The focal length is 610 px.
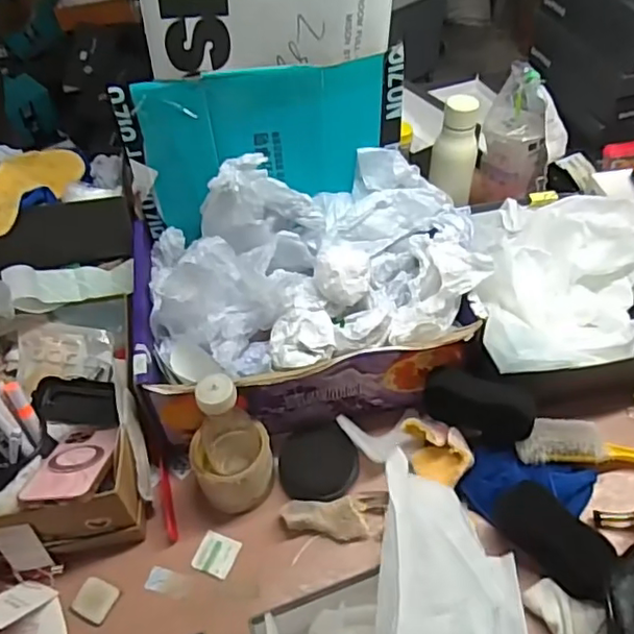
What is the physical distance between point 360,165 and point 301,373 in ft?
1.027

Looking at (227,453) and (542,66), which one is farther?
(542,66)

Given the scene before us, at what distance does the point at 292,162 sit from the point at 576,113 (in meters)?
0.616

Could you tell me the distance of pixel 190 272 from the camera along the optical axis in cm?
70.1

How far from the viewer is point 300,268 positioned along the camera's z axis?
0.821m

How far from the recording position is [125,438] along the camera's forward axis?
0.671 m

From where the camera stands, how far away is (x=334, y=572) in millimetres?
664

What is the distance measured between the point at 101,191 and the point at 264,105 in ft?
0.858

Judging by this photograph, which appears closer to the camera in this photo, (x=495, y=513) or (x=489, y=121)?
(x=495, y=513)

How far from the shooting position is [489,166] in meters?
0.968

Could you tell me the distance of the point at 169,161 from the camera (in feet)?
2.621

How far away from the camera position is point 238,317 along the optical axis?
726mm

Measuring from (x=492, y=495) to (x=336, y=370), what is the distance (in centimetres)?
22.5

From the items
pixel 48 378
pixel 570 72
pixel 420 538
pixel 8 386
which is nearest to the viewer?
pixel 420 538

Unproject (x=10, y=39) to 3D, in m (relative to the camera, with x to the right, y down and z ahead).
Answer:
(-1.227, -1.114, 2.435)

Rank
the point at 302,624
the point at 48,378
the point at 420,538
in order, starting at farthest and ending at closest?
the point at 48,378
the point at 302,624
the point at 420,538

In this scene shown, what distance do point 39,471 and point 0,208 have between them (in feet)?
1.116

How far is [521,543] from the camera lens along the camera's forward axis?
0.671 meters

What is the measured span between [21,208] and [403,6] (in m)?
2.054

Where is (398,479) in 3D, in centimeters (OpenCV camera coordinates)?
(7.4, 14.6, 55.6)

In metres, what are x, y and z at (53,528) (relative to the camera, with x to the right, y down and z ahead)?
(-0.280, 0.224, 0.655)

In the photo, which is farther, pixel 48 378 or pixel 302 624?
pixel 48 378

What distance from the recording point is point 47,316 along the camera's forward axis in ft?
2.706
